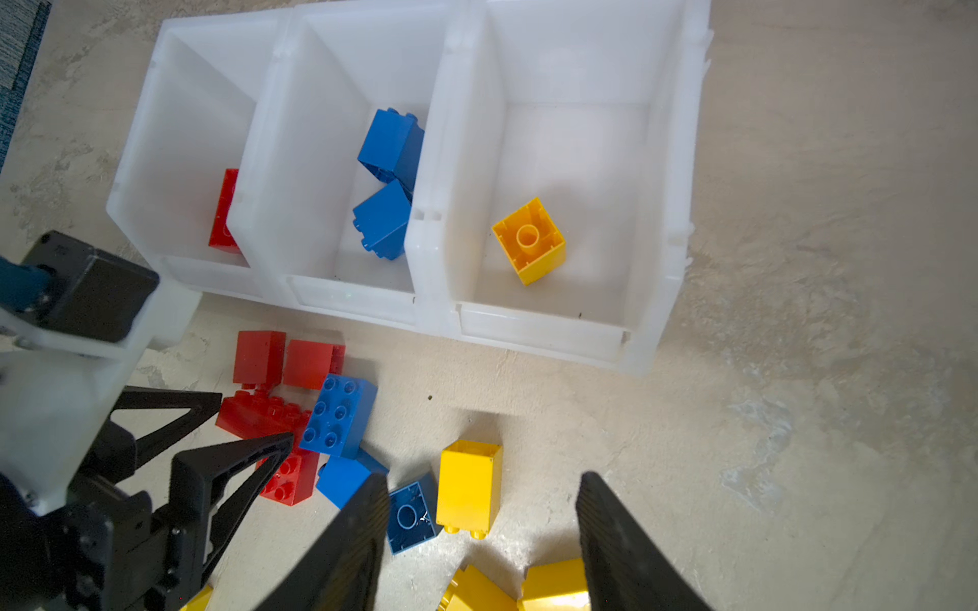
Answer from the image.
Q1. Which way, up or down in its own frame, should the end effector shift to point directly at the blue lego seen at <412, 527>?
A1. Down.

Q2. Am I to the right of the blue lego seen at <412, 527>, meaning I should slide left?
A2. Yes.

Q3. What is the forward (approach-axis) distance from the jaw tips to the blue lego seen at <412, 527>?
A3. 7.2 centimetres.

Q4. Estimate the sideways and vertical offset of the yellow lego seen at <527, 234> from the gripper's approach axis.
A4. Right 2.8 centimetres / up 2.9 centimetres.

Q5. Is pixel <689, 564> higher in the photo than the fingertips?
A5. No.

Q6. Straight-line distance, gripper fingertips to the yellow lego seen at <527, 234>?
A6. 14.2 centimetres.

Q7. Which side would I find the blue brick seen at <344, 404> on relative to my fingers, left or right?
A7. Left.

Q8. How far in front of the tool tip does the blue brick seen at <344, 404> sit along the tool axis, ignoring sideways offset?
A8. 11.9 centimetres.

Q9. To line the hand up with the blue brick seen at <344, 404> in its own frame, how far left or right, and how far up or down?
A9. Left 9.3 centimetres / down 7.7 centimetres.

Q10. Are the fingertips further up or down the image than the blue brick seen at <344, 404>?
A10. Down.

